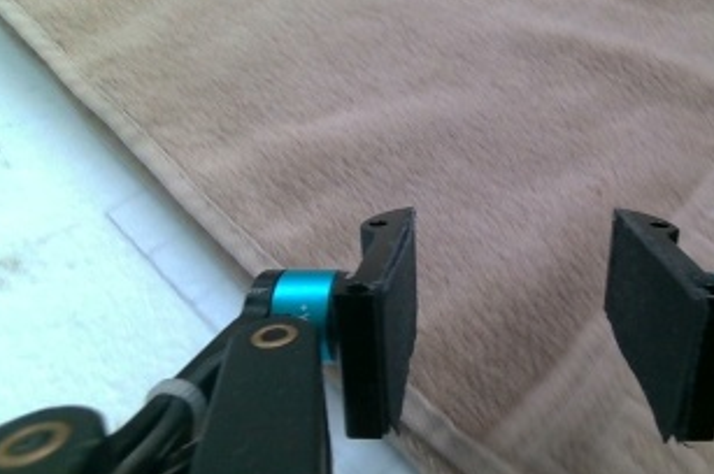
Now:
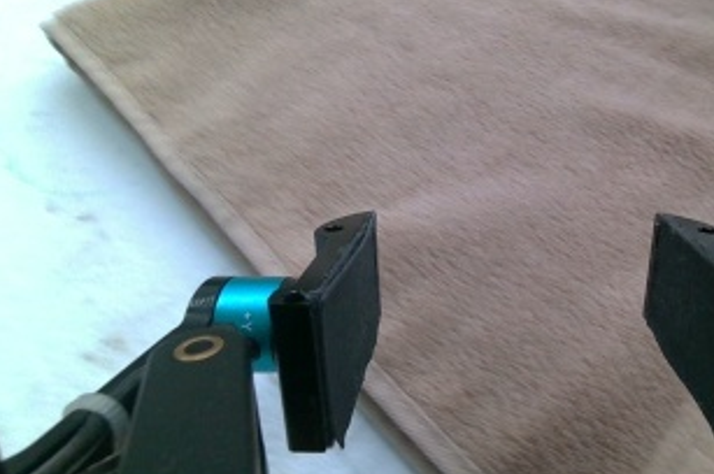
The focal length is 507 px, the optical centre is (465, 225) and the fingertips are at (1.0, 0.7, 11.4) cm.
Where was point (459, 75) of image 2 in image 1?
[388, 6]
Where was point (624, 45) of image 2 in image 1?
out of view
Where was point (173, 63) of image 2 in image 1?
out of view
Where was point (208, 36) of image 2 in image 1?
out of view
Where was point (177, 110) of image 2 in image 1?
[89, 39]
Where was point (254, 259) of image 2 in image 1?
[162, 176]
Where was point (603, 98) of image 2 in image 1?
[535, 23]
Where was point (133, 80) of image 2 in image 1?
[40, 9]
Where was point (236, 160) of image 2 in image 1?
[148, 83]
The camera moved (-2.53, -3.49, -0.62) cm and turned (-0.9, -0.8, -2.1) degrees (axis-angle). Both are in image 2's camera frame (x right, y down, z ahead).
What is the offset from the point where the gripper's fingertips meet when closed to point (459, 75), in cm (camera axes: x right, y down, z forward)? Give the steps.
Same point in image 1: (388, 6)
Lens distortion: small
Corrected for the turn = (388, 6) rotated by (0.9, 0.8, 2.1) degrees = (403, -6)
Disparity in y = -6 - 75 = -81 px
Pixels from centre = -6 - 225 = -231 px
Depth = (focal length · move down - pixels from centre · move ahead) / disparity = (507 · (-3.49) - (-231) · (-0.62)) / (-81) = (-1769.43 - 143.22) / (-81) = -1912.65 / (-81) = 23.6 cm
Right of the camera = (x - centre x) · depth / focal length = (459 - 465) · 23.6 / 507 = -0.3 cm
Down from the camera = (y - centre y) · depth / focal length = (75 - 225) · 23.6 / 507 = -7.0 cm
Offset = (right, down, depth) - fingertips = (-0.3, -7.0, 23.6) - (1.0, 0.7, 11.4) = (-1.3, -7.7, 12.2) cm
Between the fingers? no
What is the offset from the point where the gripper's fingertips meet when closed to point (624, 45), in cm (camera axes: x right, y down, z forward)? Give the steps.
Same point in image 1: out of view, so can't triangulate
Estimated depth ≈ 25.4 cm
Right of the camera = (x - centre x) · depth / focal length = (624 - 465) · 25.4 / 507 = 8.0 cm
Down from the camera = (y - centre y) · depth / focal length = (45 - 225) · 25.4 / 507 = -9.0 cm
Offset = (right, down, depth) - fingertips = (8.0, -9.0, 25.4) - (1.0, 0.7, 11.4) = (7.0, -9.7, 14.0) cm
Between the fingers? no
